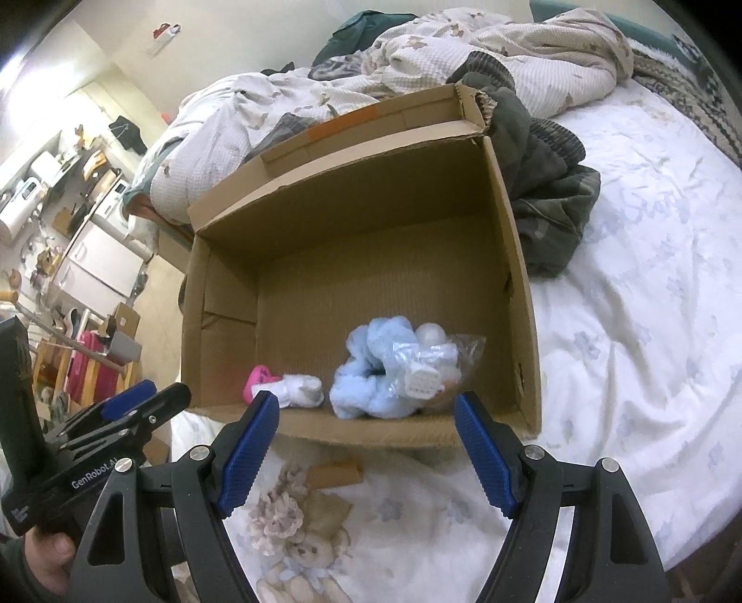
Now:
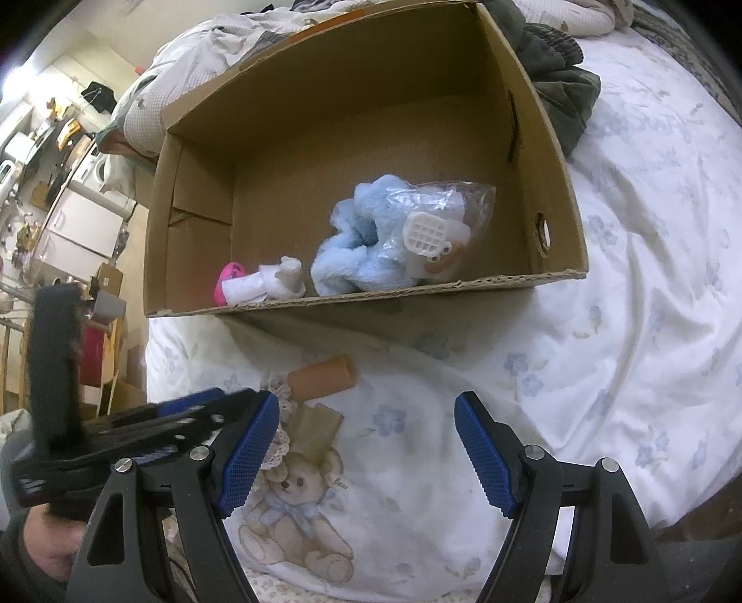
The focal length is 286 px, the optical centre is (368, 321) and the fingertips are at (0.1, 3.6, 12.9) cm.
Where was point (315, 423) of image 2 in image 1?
[328, 507]
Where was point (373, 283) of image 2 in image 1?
[380, 413]
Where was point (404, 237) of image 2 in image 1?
[406, 384]
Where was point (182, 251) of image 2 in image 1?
[214, 352]
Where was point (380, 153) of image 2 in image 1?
[393, 278]
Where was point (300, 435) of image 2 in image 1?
[315, 515]
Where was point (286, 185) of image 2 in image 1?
[307, 297]
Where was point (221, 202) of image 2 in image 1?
[247, 302]
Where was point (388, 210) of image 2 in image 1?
[394, 359]
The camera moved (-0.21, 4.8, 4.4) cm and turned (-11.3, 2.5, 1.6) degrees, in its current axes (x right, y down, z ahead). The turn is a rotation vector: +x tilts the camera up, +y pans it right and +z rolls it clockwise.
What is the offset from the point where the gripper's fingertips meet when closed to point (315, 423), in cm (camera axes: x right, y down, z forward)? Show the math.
In image 1: (328, 507)
Lens distortion: too large to triangulate
Depth by eye ≈ 19.3 cm
Right of the camera ≈ -3.8 cm
Down from the camera ≈ 7.3 cm
Offset = (right, down, depth) - fingertips = (-3.8, 7.3, 19.3) - (0.1, 3.6, 12.9) = (-3.9, 3.7, 6.4) cm
Between the fingers? no
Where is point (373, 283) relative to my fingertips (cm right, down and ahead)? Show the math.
In image 1: (380, 413)
Lens distortion: small
Without the rotation = (380, 413) rotated by (11.3, -2.5, -1.6) degrees = (369, 354)
Disparity in y = 354 - 283 = 71 px
Pixels from centre = 354 - 321 = 33 px
Depth = (focal length * move down - pixels from centre * move ahead) / disparity = (286 * 4.8 - 33 * 4.4) / 71 = (1372.8 - 145.2) / 71 = 1227.6 / 71 = 17.3 cm
Right of the camera = (x - centre x) * depth / focal length = (373 - 368) * 17.3 / 286 = 0.3 cm
Down from the camera = (y - centre y) * depth / focal length = (283 - 321) * 17.3 / 286 = -2.3 cm
Offset = (right, down, depth) - fingertips = (0.3, -2.3, 17.3) - (0.1, 3.6, 12.9) = (0.2, -5.9, 4.4) cm
Between the fingers? no
